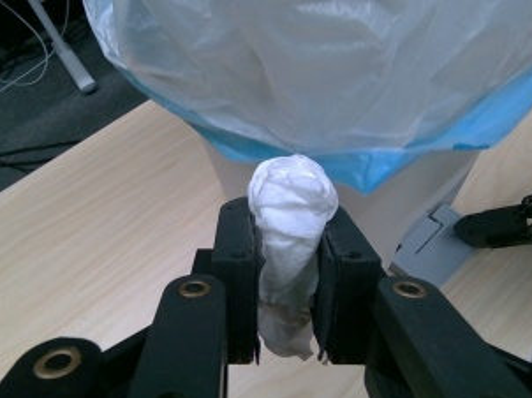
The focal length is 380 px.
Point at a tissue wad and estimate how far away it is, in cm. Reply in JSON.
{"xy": [291, 187], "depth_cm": 9.4}
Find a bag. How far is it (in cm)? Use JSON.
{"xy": [332, 73], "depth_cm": 12.2}
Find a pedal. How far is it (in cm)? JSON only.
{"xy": [427, 252], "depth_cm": 28.1}
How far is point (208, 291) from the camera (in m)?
0.072
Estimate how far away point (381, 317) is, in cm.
7.1
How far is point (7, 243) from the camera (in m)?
0.374
